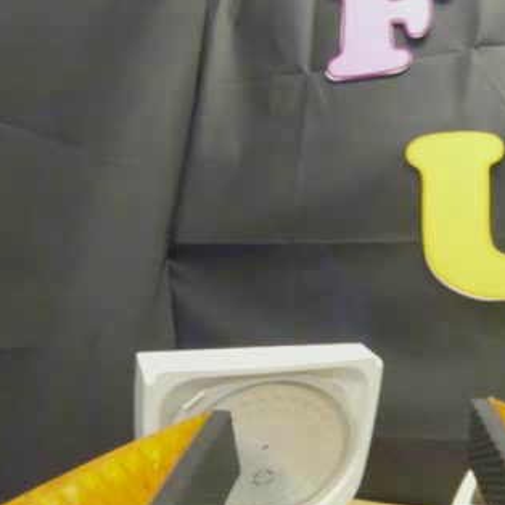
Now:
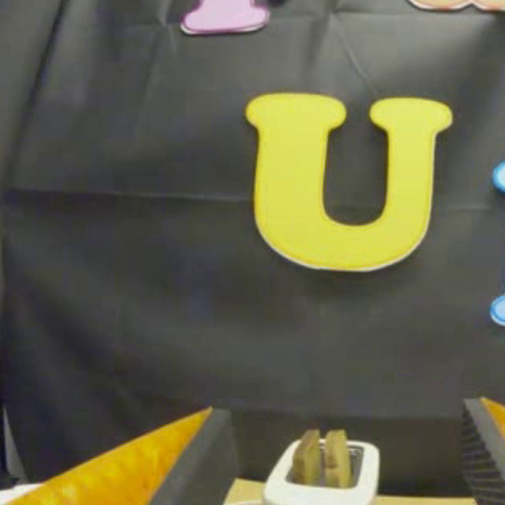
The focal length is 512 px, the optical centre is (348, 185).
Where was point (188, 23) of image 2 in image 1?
[333, 70]
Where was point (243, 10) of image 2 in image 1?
[385, 53]
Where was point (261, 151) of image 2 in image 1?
[425, 192]
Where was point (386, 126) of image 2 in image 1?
out of view
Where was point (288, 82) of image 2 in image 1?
[443, 121]
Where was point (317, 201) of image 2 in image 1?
[485, 235]
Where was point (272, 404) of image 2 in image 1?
[451, 434]
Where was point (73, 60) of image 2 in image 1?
[222, 114]
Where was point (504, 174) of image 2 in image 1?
out of view
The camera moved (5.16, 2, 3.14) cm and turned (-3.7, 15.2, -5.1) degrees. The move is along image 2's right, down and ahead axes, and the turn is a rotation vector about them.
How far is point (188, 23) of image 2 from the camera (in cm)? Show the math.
Match in image 1: (333, 70)
Lens distortion: too large to triangulate
Depth: about 101.7 cm
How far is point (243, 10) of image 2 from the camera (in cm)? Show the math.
Match in image 1: (385, 53)
Lens distortion: too large to triangulate
Depth: about 101.5 cm
